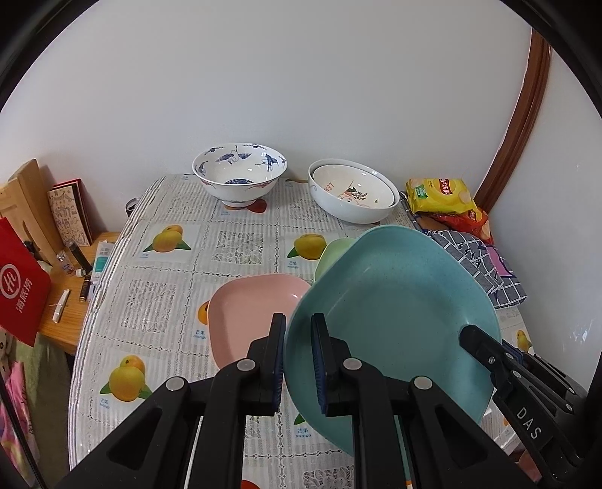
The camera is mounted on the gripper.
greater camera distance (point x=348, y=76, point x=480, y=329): point x=348, y=76
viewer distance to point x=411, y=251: 15.3 centimeters
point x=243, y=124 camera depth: 43.1 centimeters
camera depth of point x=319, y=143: 48.3 centimeters
